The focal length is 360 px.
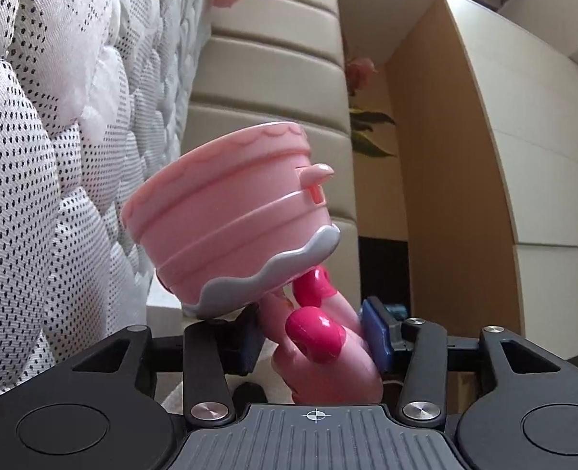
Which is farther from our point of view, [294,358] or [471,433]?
[294,358]

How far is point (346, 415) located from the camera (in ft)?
0.212

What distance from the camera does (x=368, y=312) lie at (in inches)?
4.47

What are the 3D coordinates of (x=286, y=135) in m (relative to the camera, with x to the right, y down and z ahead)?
(-0.001, -0.028, 0.098)

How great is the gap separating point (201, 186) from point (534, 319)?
0.997m

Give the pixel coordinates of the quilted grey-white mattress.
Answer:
[2, 142]

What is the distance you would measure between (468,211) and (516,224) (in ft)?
0.606

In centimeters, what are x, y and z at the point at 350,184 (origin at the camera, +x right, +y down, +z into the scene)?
(11.3, -9.4, 65.2)

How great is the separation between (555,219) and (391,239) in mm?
582

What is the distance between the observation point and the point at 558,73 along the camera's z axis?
1.213m

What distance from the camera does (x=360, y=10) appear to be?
120.8cm

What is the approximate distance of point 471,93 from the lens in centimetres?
98.9

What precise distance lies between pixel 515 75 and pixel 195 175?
4.702 ft

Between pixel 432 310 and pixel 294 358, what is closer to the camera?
pixel 294 358

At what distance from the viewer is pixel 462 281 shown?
1.002 meters

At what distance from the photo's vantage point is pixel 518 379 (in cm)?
6.5

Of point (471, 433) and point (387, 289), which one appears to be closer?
point (471, 433)

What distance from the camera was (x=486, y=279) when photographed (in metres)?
0.913
